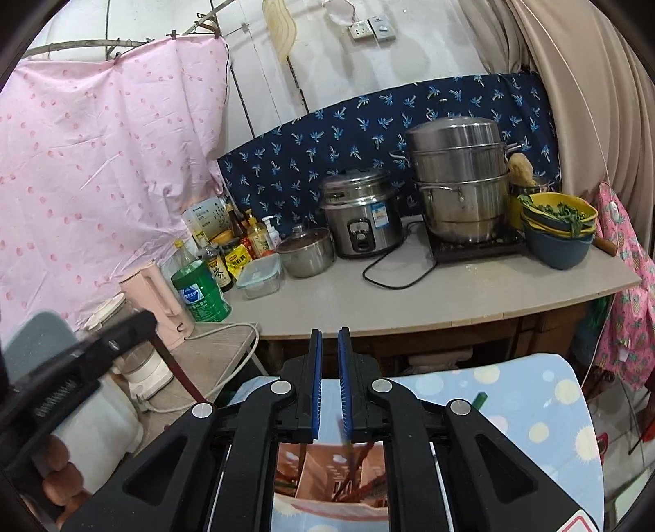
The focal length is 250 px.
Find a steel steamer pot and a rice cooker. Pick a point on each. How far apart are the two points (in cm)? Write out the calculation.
Steel steamer pot: at (458, 157), depth ≈ 49.3 cm
Rice cooker: at (358, 200), depth ≈ 71.4 cm
Offset in the image plane ≈ 22.4 cm
Depth offset = 71.4 − 49.3 = 22.1 cm
Total distance = √(offset in the image plane² + depth offset²) = √(22.4² + 22.1²) = 31.5 cm
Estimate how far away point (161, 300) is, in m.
0.568
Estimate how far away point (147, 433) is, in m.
0.343
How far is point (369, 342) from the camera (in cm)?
62.2
